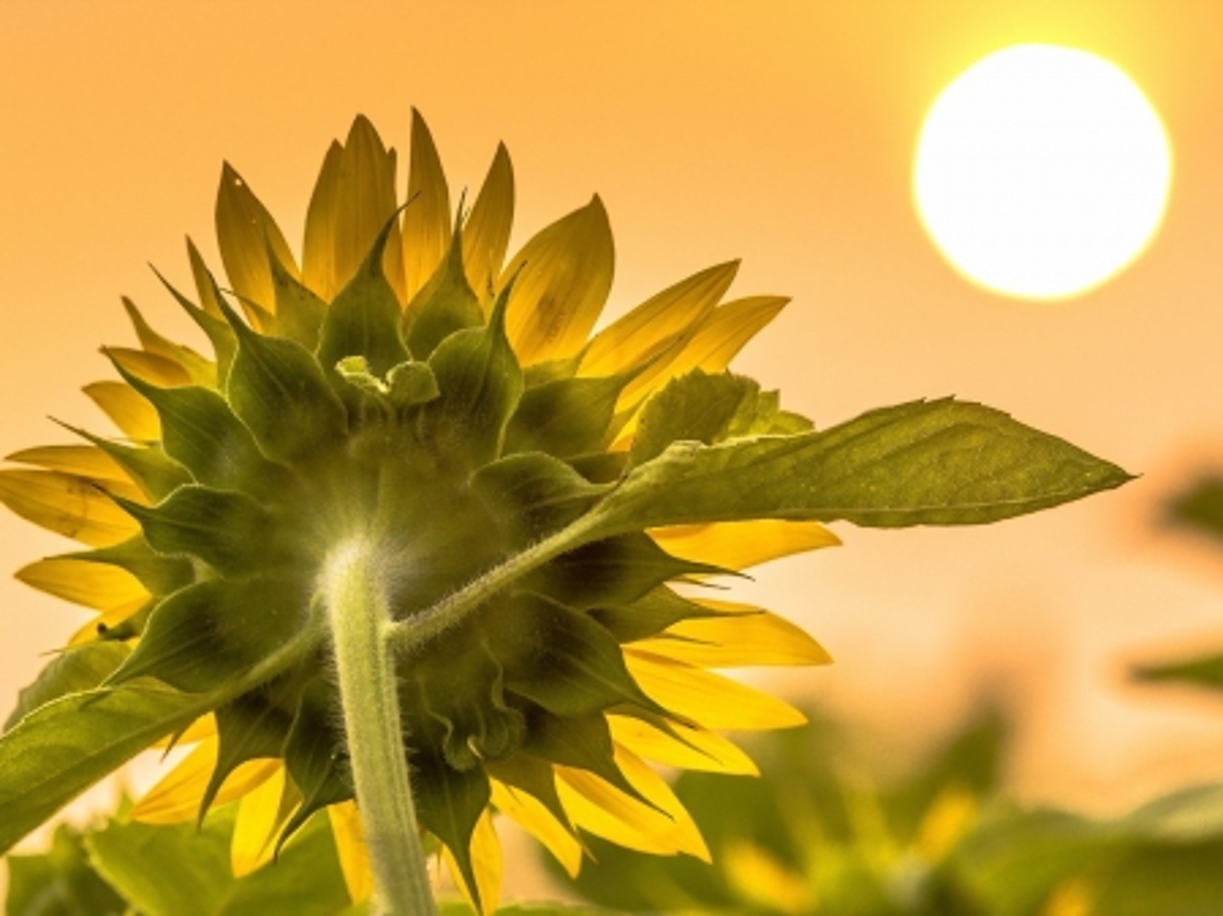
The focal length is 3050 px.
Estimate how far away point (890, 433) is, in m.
0.61
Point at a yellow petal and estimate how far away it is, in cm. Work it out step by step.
Pixel: (737, 640)
Endpoints: (634, 642), (830, 656)
Size in pixels = sqrt((830 - 634)**2 + (656 - 642)**2) = 196 px
True size ~ 4.9 cm
Distance = focal length * true size / size in pixels = 3050 * 4.9 / 196 = 76.3 cm
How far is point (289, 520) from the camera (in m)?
0.69
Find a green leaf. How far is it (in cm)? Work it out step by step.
Pixel: (865, 471)
Endpoints: (599, 509), (1115, 466)
Size in pixels = sqrt((1115 - 599)**2 + (509 - 466)**2) = 518 px
True size ~ 10.3 cm
Distance = focal length * true size / size in pixels = 3050 * 10.3 / 518 = 60.6 cm
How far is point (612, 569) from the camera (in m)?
0.69
